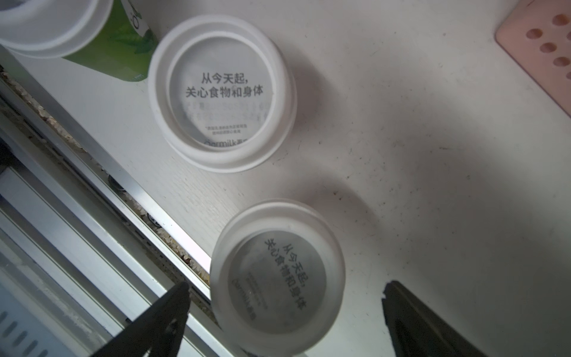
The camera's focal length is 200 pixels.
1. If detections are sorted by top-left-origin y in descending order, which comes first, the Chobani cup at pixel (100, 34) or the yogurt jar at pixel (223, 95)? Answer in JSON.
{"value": "the yogurt jar"}
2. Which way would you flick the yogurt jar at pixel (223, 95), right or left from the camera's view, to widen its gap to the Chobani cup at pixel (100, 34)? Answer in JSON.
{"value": "right"}
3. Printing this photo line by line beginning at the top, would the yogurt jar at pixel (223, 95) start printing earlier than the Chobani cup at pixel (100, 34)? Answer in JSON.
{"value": "no"}
